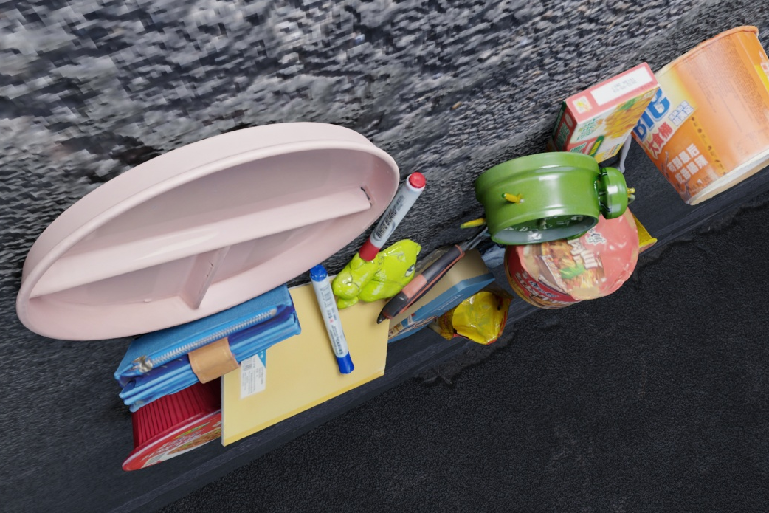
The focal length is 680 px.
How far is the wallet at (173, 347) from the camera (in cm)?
52.7
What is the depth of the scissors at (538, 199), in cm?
81.7
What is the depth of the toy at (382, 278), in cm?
68.3
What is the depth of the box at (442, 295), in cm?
86.0
